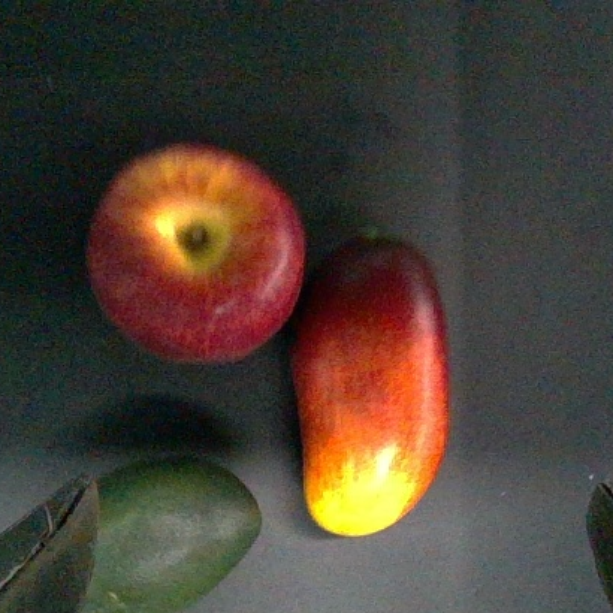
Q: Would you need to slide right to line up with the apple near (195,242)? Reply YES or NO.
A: NO.
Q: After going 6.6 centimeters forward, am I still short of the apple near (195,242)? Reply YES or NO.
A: YES.
